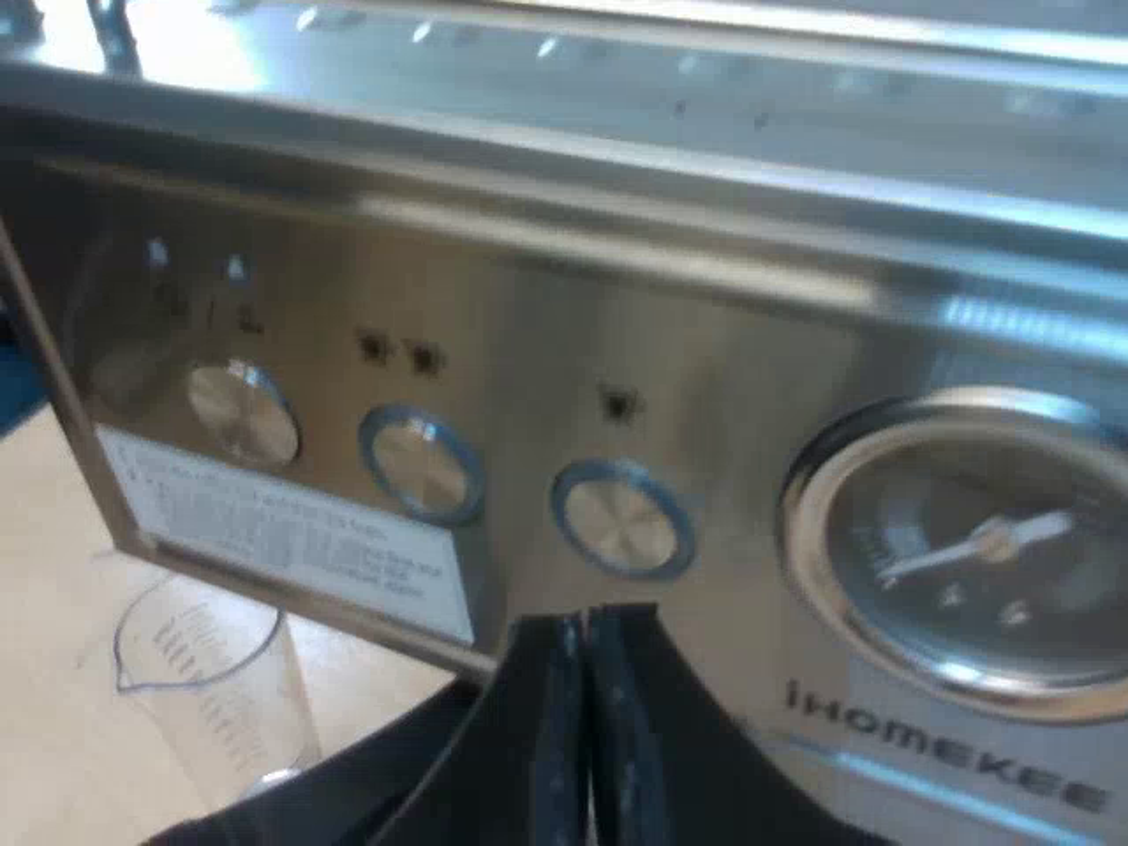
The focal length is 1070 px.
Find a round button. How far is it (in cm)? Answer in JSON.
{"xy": [621, 522], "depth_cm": 13.9}
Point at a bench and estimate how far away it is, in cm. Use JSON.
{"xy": [53, 529], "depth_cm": 54.0}
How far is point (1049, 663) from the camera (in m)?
0.124
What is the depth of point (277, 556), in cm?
18.0
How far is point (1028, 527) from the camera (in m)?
0.115
